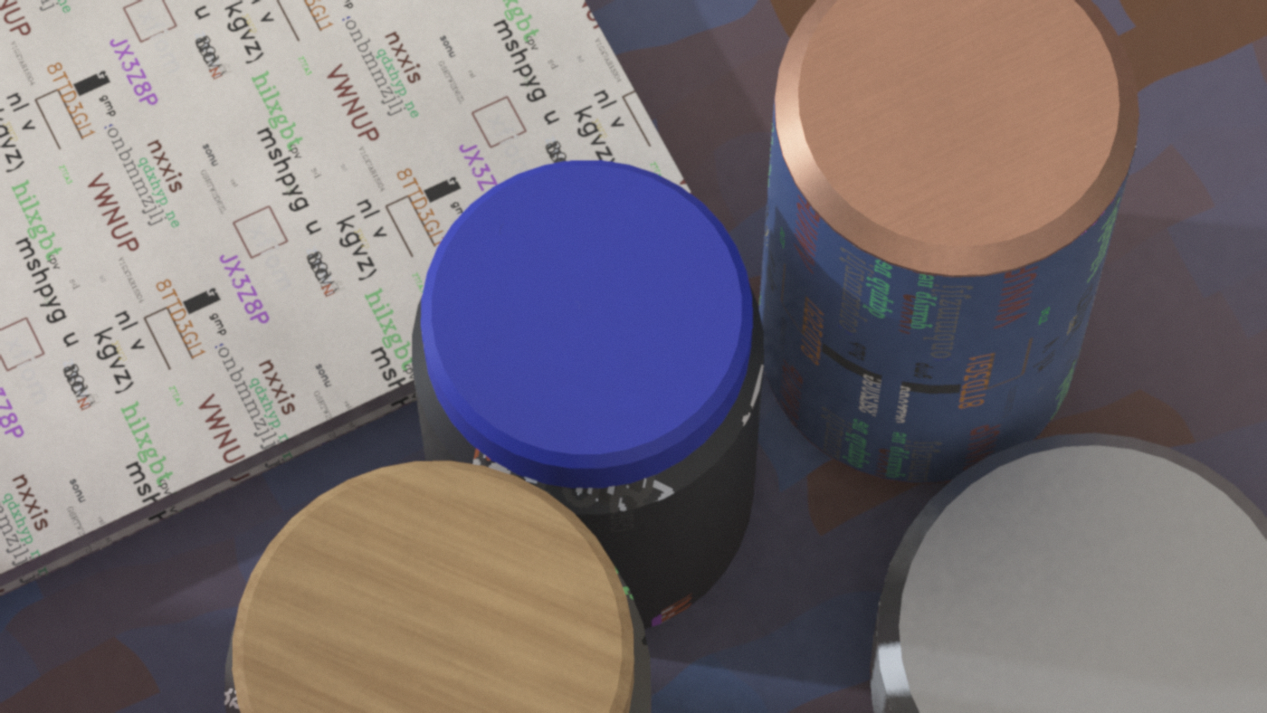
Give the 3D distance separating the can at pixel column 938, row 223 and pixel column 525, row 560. That's roughly 10.2 cm.
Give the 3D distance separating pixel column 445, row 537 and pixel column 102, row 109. That's roughly 20.2 cm.
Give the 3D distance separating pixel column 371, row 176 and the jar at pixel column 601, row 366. That's roughly 12.8 cm.
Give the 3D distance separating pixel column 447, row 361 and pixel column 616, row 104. That's roughly 13.3 cm.
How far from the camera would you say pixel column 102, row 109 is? Looks like 88.1 cm.
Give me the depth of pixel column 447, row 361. Approximately 76.3 cm.
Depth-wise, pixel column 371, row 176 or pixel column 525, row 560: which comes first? Pixel column 525, row 560, I think.
